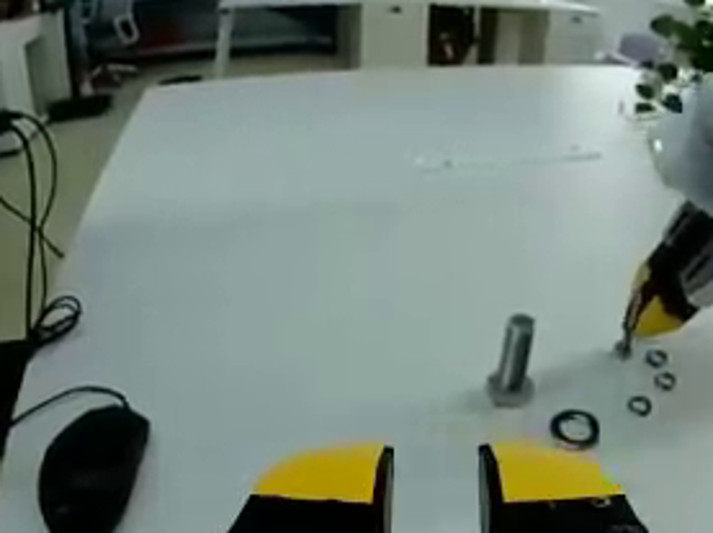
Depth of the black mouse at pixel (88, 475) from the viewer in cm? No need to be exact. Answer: 29 centimeters.
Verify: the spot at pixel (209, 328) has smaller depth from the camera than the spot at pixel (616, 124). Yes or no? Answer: Yes.
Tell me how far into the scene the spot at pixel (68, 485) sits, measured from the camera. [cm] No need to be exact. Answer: 28 centimeters.
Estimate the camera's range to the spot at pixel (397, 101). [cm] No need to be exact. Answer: 100 centimeters.
